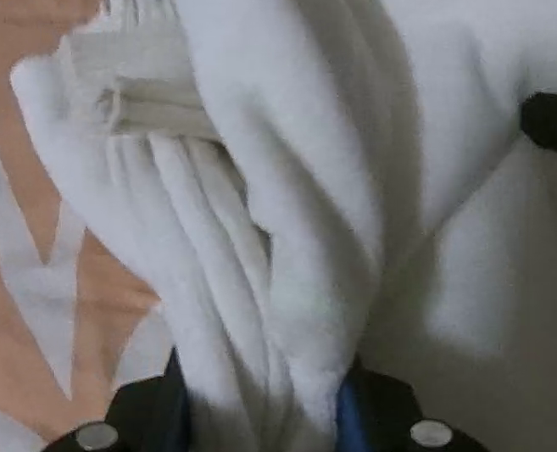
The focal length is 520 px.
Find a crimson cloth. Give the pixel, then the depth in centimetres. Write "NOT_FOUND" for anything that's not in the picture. NOT_FOUND
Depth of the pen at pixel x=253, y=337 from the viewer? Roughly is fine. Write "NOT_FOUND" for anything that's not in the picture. NOT_FOUND
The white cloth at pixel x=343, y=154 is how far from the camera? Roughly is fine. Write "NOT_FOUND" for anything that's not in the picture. 11 centimetres
